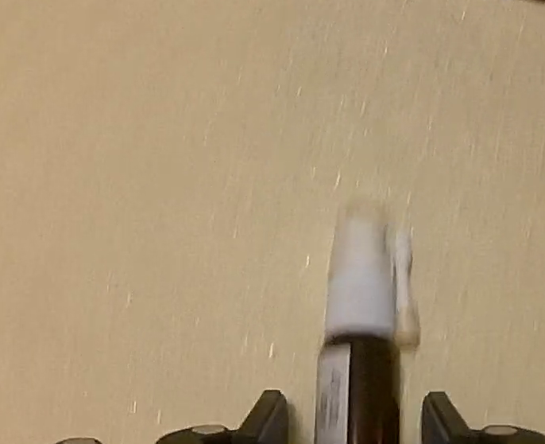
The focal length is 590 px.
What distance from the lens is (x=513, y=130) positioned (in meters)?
0.214

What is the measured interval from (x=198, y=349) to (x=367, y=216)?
0.071 metres

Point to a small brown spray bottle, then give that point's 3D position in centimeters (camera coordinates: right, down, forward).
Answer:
[358,391], at (2.3, 4.7, 15.8)

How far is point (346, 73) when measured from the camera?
23.3cm

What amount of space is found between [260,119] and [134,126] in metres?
0.051

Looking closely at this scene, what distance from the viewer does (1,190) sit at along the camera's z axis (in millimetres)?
226

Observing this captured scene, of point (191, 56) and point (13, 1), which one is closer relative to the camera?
point (191, 56)

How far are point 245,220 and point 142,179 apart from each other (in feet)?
0.145

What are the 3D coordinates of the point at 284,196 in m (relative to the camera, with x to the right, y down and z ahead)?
(0.004, -0.009, 0.211)

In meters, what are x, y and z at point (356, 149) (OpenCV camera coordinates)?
(0.030, -0.027, 0.217)

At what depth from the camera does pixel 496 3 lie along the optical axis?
0.246m

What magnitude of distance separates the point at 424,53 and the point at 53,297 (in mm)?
174

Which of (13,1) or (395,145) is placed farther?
(13,1)

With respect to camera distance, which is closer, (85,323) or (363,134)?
(85,323)

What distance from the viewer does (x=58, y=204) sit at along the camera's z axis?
22.0 cm

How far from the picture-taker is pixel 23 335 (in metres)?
0.197

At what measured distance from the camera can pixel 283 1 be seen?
25.6 centimetres

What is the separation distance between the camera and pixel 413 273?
0.193 m
